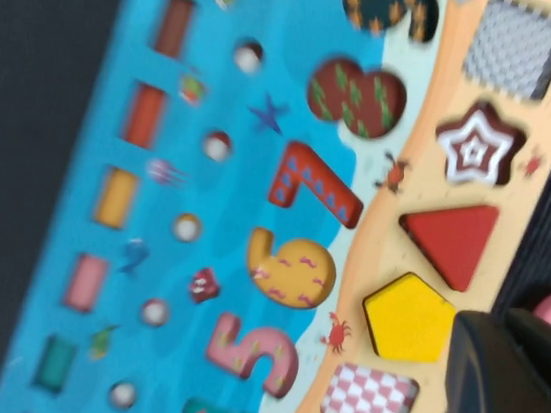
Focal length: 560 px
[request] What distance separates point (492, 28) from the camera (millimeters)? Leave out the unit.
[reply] 227
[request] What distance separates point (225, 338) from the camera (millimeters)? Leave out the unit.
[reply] 241
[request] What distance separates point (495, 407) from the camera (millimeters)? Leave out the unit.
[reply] 77
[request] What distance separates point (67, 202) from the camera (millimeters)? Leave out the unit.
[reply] 246
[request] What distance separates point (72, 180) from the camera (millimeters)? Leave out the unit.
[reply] 245
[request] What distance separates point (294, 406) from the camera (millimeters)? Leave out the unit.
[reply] 240
